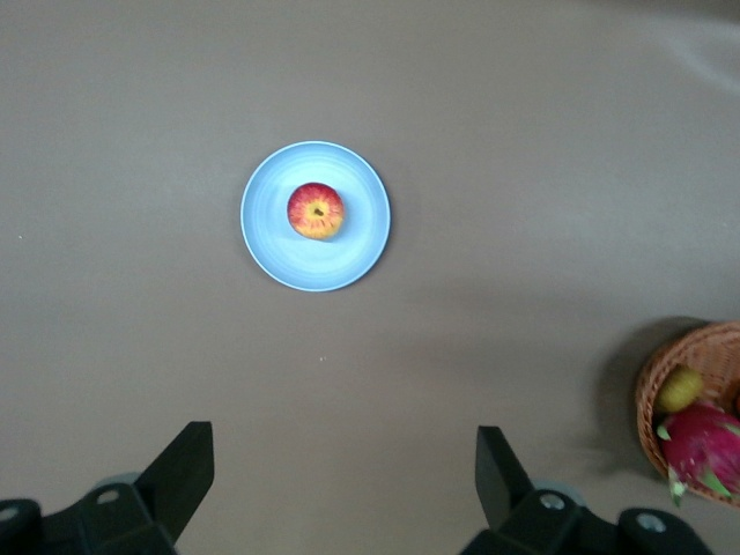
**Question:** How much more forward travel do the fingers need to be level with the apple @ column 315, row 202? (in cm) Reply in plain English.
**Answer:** In the gripper's forward direction, the gap from the tips to the apple @ column 315, row 202 measures 40.0 centimeters.

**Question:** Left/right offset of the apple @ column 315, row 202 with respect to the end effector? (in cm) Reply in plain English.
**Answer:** The side-to-side move that centers the gripper on the apple @ column 315, row 202 is 6.2 centimeters left.

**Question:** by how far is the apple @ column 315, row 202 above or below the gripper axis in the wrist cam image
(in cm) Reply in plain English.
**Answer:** According to the wrist camera, the apple @ column 315, row 202 sits relative to the claw's center line at 12.6 centimeters up.

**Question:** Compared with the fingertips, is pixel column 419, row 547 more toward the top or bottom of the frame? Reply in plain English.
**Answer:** Pixel column 419, row 547 is nearer the bottom of the frame than the fingertips.

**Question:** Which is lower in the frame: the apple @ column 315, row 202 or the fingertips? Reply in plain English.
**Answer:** The fingertips are lower in the frame.

